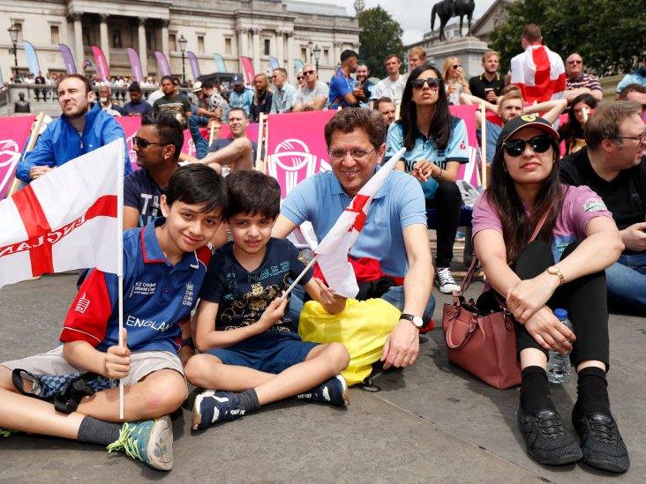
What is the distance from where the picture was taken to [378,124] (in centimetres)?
308

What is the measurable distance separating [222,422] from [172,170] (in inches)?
82.0

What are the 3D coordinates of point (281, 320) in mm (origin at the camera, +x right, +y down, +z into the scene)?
(-198, 376, 2890)

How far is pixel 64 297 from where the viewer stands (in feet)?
15.1

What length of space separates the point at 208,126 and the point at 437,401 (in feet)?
28.2

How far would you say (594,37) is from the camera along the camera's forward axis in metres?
34.7

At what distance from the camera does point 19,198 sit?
229 cm

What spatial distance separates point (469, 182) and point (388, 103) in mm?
1484

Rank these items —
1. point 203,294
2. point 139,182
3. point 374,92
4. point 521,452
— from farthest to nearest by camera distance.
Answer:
1. point 374,92
2. point 139,182
3. point 203,294
4. point 521,452

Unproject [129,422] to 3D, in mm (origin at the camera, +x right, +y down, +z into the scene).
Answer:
(-735, 687, 2251)

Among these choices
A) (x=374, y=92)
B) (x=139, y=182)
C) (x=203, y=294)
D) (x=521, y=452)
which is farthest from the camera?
(x=374, y=92)

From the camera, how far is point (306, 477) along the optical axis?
6.66 ft

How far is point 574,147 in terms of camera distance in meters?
6.41

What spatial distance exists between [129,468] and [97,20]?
62594 mm

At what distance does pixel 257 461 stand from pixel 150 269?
36.0 inches

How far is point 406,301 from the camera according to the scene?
277 centimetres

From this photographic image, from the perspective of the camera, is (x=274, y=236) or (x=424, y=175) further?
(x=424, y=175)

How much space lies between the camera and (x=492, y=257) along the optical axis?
2.77 m

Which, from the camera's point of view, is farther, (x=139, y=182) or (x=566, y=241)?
(x=139, y=182)

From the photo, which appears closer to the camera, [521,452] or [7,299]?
[521,452]

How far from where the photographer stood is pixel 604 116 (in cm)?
376

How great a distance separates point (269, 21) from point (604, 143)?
66.9m

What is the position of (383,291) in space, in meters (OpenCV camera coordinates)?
(0.33, 0.27, 3.38)
